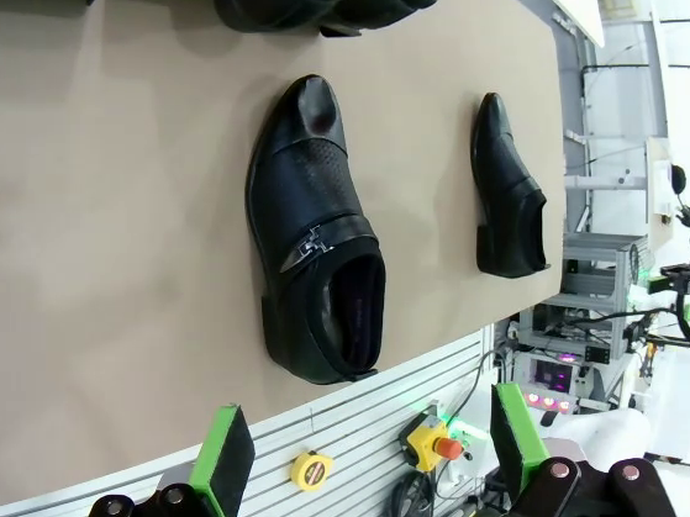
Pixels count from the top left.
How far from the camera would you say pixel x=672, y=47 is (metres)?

Approx. 3.005 metres

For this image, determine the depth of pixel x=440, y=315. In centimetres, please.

Approx. 59.9 centimetres

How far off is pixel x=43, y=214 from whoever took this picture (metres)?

Approx. 0.267 metres

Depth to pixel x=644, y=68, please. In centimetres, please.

Approx. 318.6 centimetres

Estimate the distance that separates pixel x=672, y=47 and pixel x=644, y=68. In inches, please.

Approx. 15.2 inches

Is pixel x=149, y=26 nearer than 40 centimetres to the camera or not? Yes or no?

Yes

